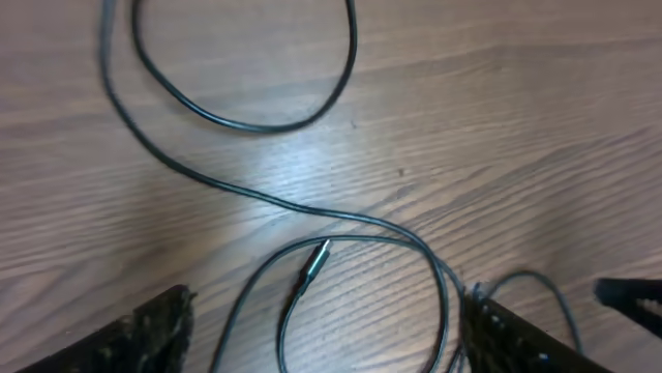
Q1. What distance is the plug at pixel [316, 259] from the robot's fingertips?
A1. 5.7 inches.

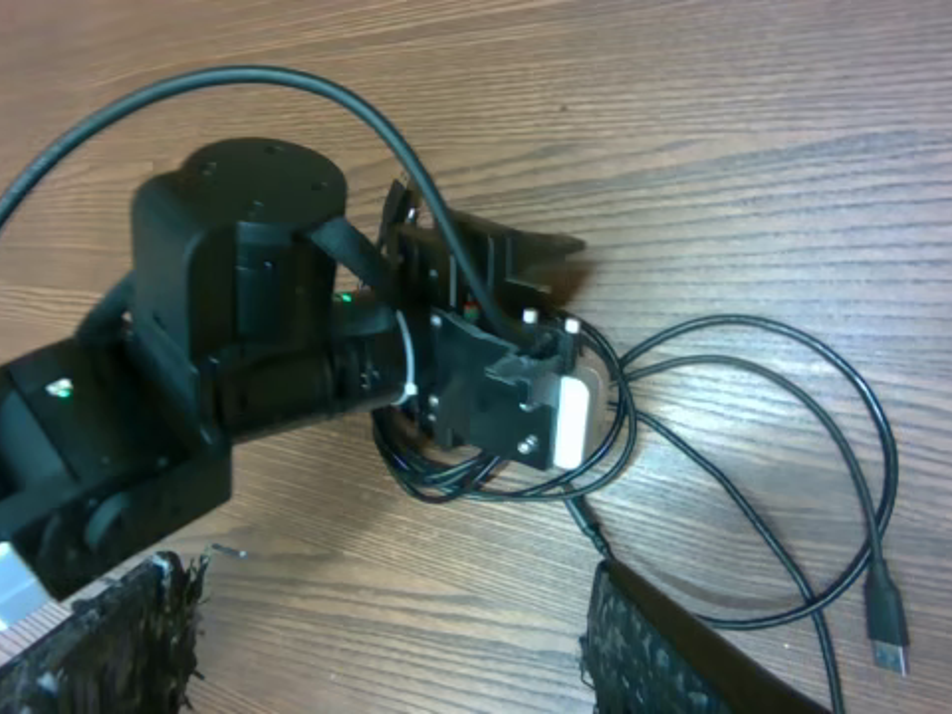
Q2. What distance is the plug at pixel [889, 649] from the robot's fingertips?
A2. 12.6 inches.

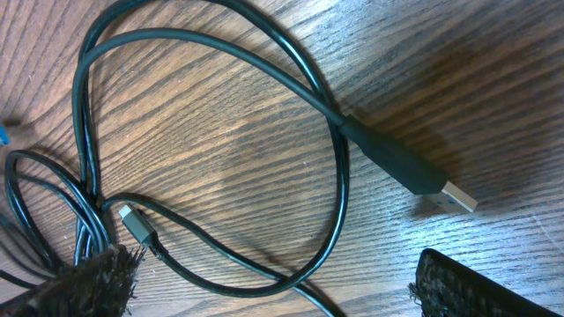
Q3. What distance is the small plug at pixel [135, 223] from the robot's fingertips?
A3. 4.7 inches.

